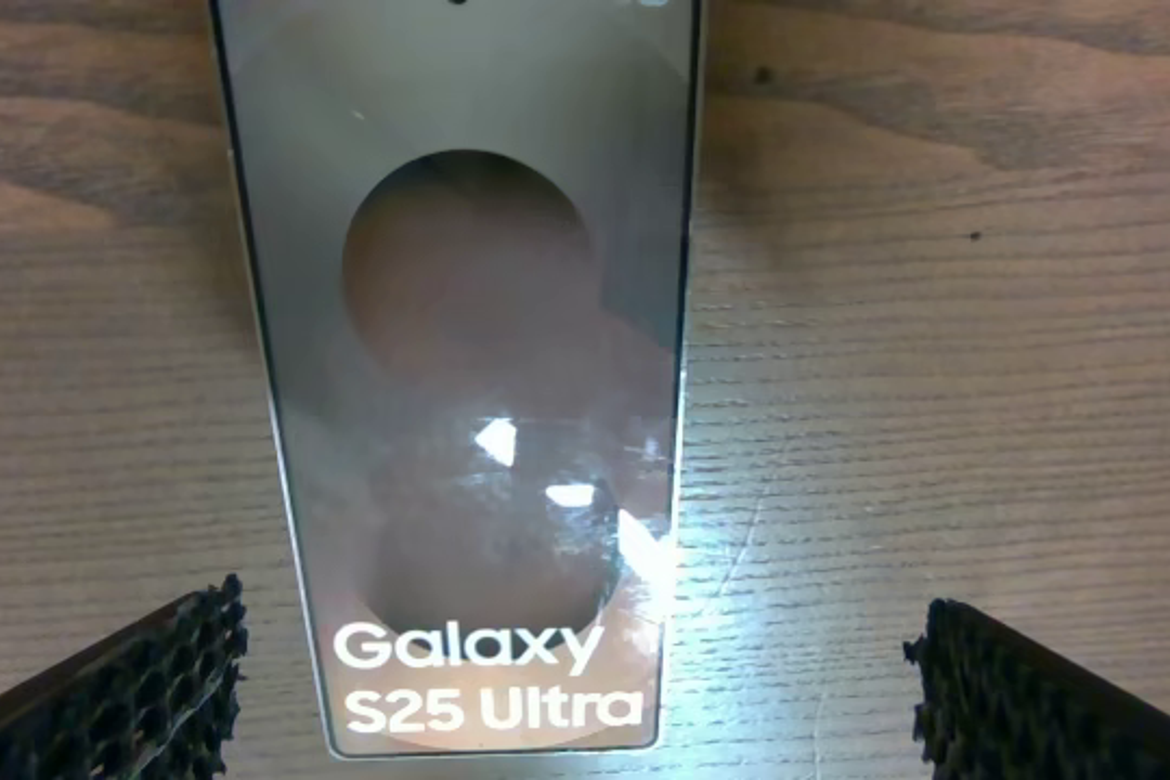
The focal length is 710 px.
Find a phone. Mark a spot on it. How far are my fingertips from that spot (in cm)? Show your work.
Where the fingertips would meet: at (587, 640), depth ~ 9.5 cm
Phone: at (462, 131), depth ~ 11.5 cm
Forward = object depth - fingertip depth = 11.5 - 9.5 = 2.0 cm
Right of the fingertips ~ -2.1 cm
Down from the fingertips ~ -7.6 cm
Straight-line distance = sqrt(forward**2 + right**2 + down**2) = sqrt(2.0**2 + (-2.1)**2 + (-7.6)**2) = 8.1 cm
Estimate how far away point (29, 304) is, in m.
0.13
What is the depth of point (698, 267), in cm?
13.7
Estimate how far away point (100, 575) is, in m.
0.15
